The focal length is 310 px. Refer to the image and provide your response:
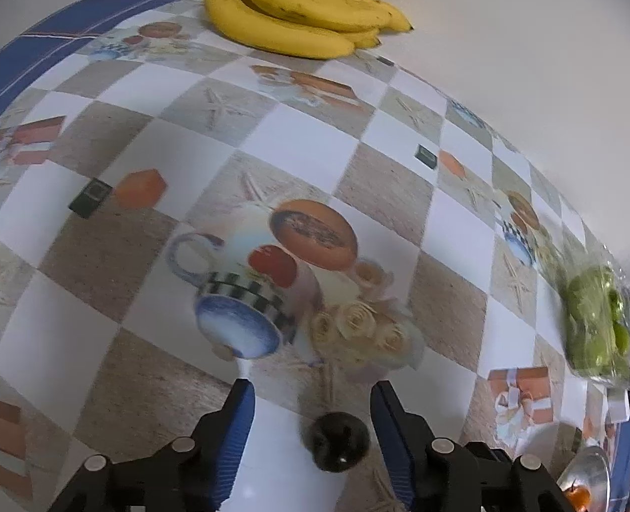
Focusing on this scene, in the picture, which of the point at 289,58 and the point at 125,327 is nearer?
the point at 125,327

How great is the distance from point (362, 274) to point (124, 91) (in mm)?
222

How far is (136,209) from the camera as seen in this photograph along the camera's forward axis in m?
0.145

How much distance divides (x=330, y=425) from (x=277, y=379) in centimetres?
3.3

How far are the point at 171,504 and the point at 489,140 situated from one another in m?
0.391

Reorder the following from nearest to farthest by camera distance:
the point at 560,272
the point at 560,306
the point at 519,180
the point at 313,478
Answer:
the point at 313,478, the point at 560,306, the point at 560,272, the point at 519,180

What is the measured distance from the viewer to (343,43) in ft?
0.806

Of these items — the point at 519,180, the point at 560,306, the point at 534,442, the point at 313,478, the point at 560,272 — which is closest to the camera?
the point at 313,478

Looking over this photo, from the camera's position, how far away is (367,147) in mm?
215

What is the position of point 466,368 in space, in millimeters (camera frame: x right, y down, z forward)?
(96, 67, 166)

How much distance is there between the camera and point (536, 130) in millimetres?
295

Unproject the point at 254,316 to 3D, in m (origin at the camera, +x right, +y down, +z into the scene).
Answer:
(-0.029, 0.028, 0.142)

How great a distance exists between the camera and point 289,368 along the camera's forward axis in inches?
5.38

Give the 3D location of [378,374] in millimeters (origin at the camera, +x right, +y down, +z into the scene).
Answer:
(33, 61, 148)

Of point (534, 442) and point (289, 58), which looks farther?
point (289, 58)

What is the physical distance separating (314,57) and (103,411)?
0.317 meters

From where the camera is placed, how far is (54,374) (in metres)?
0.099

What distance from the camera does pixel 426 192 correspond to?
0.706ft

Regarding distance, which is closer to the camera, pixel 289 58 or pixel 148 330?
pixel 148 330

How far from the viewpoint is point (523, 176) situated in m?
0.294

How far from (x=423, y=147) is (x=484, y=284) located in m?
0.124

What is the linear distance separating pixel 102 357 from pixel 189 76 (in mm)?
212

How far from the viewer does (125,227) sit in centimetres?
13.9
